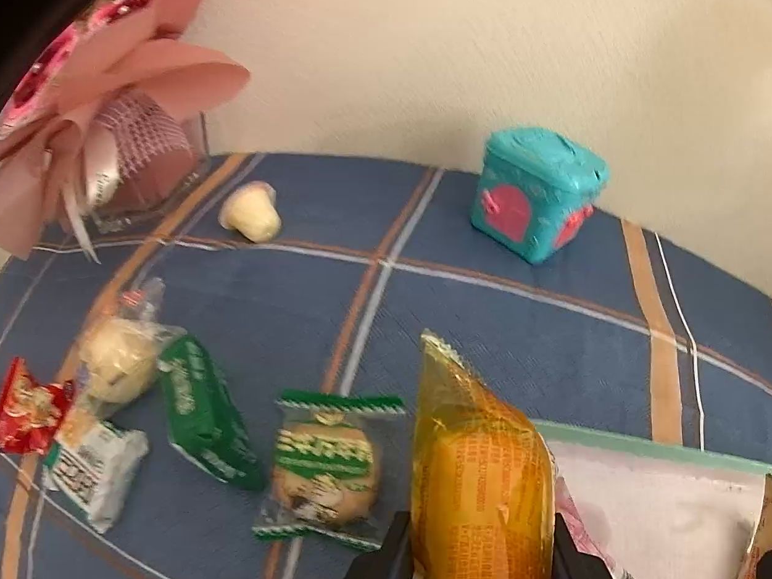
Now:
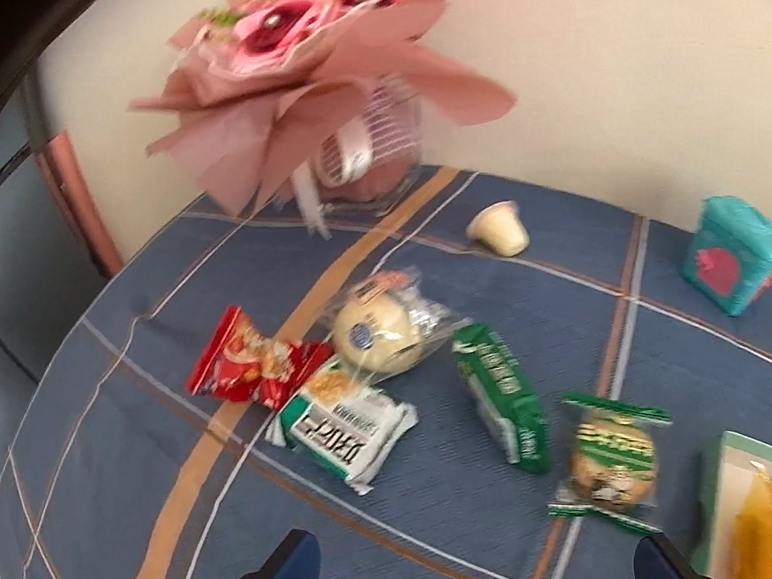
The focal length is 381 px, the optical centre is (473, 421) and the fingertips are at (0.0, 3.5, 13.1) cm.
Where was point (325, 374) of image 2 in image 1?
[75, 415]
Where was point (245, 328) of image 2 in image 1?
[19, 381]
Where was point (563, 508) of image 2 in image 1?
[268, 531]
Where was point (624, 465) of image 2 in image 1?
[329, 475]
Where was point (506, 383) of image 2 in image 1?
[184, 402]
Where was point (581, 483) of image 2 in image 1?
[283, 500]
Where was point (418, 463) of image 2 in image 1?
[153, 492]
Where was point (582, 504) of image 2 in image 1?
[291, 524]
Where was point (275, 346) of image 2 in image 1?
[37, 394]
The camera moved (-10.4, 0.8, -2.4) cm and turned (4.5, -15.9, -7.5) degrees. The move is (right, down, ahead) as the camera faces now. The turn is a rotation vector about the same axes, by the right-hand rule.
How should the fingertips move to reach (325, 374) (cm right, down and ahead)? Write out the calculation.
Same point in image 1: (75, 415)
Lens distortion: too large to triangulate
Depth by eye ≈ 21.7 cm
Right of the camera ≈ -8.9 cm
Down from the camera ≈ -2.8 cm
Offset = (right, down, depth) - fingertips = (-8.9, -2.8, 21.7) - (0.0, 3.5, 13.1) = (-8.9, -6.3, 8.6) cm
Between the fingers? no
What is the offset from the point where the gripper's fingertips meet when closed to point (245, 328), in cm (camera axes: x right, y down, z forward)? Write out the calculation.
Same point in image 1: (19, 381)
Lens distortion: too large to triangulate
Depth by eye ≈ 20.5 cm
Right of the camera ≈ -14.4 cm
Down from the camera ≈ -5.9 cm
Offset = (right, down, depth) - fingertips = (-14.4, -5.9, 20.5) - (0.0, 3.5, 13.1) = (-14.4, -9.4, 7.4) cm
Between the fingers? no
